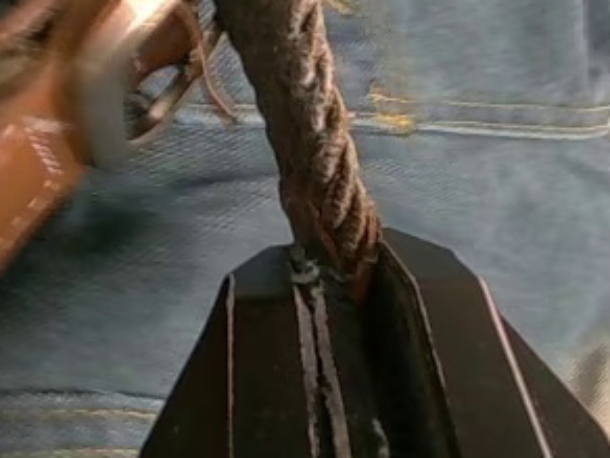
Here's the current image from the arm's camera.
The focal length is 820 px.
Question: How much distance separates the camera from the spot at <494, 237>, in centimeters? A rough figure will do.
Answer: It's 25 centimeters away.

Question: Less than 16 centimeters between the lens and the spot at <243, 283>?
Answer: yes

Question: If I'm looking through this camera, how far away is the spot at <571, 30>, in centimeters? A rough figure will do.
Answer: Looks like 28 centimeters.

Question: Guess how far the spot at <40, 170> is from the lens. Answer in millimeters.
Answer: The spot at <40, 170> sits about 79 millimeters away.

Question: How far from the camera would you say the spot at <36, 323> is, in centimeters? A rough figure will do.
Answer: 13 centimeters.

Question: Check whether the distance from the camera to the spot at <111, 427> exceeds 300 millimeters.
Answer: no

